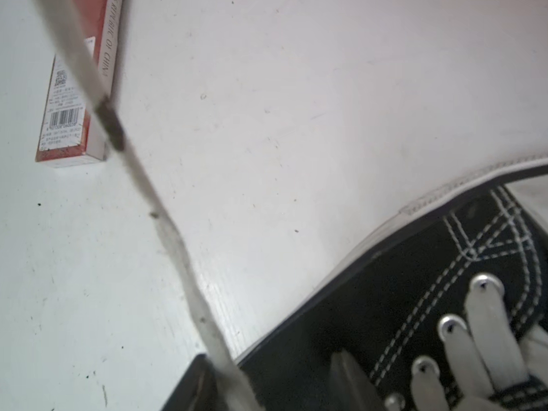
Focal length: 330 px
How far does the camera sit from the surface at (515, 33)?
15.2cm
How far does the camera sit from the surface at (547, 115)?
14.3cm
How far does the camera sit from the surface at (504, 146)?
14.6cm
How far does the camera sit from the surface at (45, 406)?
20.2cm
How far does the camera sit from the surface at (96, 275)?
20.5cm
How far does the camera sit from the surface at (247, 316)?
17.0cm
